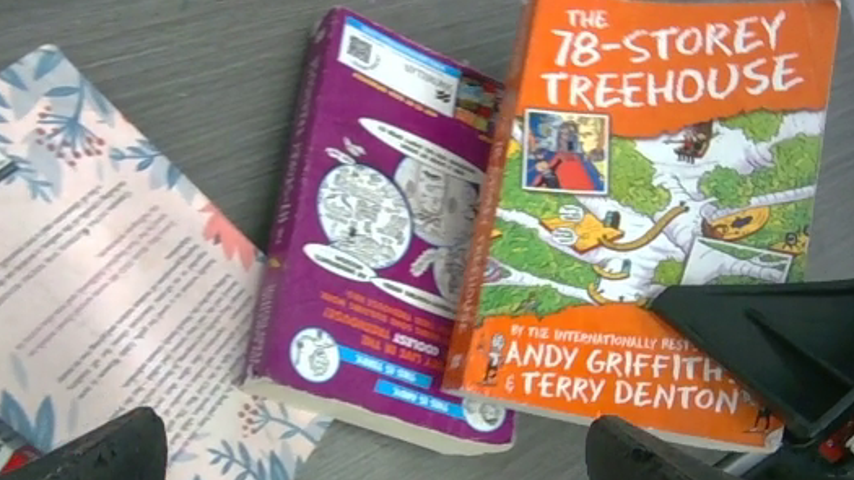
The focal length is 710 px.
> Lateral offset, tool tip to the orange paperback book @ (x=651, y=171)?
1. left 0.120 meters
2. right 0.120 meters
2. right 0.120 meters
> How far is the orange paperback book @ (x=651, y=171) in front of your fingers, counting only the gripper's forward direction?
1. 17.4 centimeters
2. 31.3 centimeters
1. 17.4 centimeters
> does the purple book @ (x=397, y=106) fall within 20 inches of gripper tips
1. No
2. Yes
2. Yes
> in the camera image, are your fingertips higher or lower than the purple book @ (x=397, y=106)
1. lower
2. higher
1. lower
